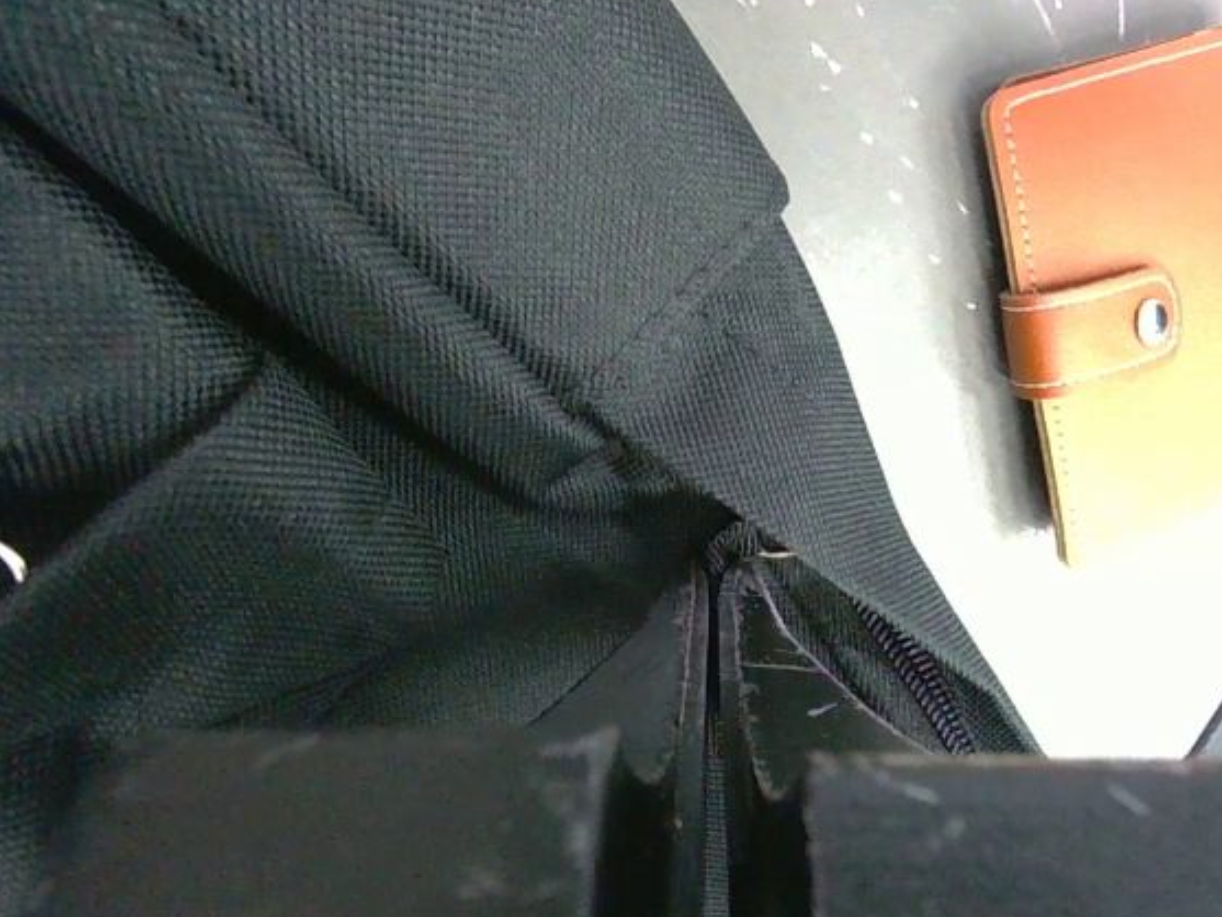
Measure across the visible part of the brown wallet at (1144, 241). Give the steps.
True size ≈ 10.2 cm
Edges: (1126, 53), (1172, 518)
Size in pixels = √((1172 - 1126)² + (518 - 53)²) = 467 px
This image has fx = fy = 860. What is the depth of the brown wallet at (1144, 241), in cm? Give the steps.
Depth = focal length · true size / size in pixels = 860 · 10.2 / 467 = 18.8 cm
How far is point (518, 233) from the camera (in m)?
0.097
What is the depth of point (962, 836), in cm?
3.2
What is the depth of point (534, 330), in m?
0.102
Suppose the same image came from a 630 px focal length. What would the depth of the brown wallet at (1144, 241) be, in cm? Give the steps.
Depth = focal length · true size / size in pixels = 630 · 10.2 / 467 = 13.8 cm
